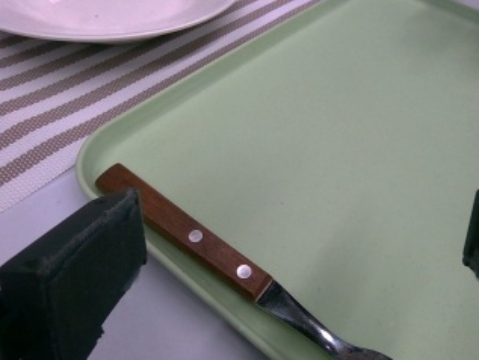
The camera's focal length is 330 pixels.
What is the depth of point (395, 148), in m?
0.213
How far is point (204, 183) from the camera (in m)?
0.179
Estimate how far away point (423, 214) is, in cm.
18.5
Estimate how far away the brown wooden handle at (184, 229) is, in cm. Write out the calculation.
True size: about 1.4 cm
Edges: (174, 243), (192, 219)
Size in the image = sqrt((192 - 174)^2 + (243 - 219)^2) = 30 px
Distance = focal length * true size / size in the image = 330 * 1.4 / 30 = 15.4 cm
